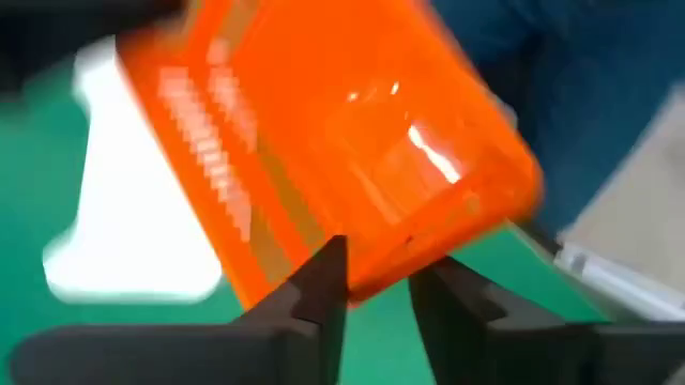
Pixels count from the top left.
I want to know how far the point at (606, 62) is from the camera. Report lengths in mm. Digits only.
524
Next, the distance between the point at (103, 271) and the point at (606, 62). Report lengths in mm. Digits only.
720
Determine whether the point at (302, 78) is positioned farther from the camera than the point at (24, 181). Answer yes or no.
no
Tell me the distance between the camera and the point at (103, 271). Report lengths in mm. Digits only.
339
Measure how much further back the point at (194, 106) is relative to the point at (424, 304). Report lengths in mm. Digits only.
86
How far away from the viewer does the point at (153, 318) sit? Report lengths in mm. Digits only.
330
Could you tell me how far apart the point at (24, 181) and the point at (153, 318) really are? Report lengths in mm. Digits only.
204
